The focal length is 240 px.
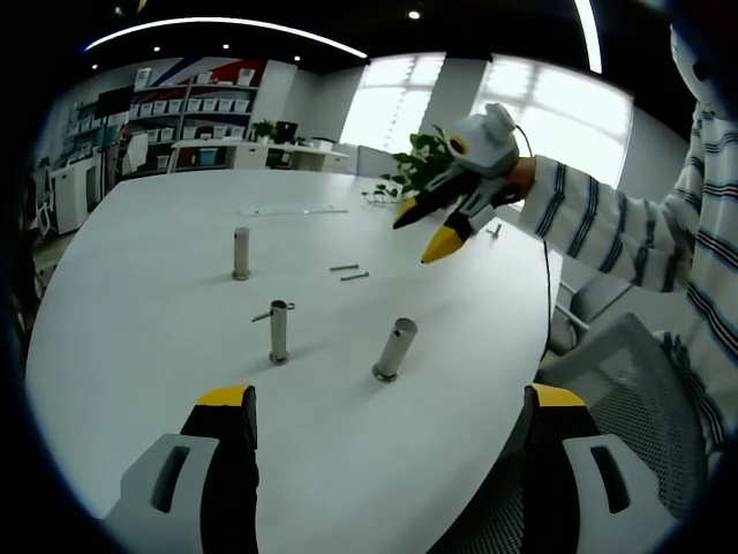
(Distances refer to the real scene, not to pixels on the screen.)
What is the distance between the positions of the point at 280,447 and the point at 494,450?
187 millimetres

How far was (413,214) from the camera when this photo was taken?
11.81 inches

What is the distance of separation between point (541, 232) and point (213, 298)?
15.76 inches

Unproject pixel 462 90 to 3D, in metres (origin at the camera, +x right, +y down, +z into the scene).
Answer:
(0.896, -2.235, 2.095)

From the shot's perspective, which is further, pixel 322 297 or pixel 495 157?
pixel 322 297

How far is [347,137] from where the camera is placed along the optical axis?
11.856ft

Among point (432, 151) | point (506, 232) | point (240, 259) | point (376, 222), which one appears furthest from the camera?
point (506, 232)

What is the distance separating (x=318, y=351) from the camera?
0.23 metres

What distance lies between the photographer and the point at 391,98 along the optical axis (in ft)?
9.50

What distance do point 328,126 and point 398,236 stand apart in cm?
451.3

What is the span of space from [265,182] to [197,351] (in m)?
0.71

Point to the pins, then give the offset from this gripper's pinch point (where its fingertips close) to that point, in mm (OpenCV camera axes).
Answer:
(396,349), offset (5, -2, 86)

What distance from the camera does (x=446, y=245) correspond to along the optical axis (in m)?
0.25

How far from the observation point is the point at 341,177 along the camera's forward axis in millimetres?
1156

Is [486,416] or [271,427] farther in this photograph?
[486,416]

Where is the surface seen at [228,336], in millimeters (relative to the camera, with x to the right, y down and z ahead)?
(-154, 53, 200)

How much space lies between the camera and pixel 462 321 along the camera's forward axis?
0.35 m

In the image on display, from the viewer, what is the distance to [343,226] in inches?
21.10
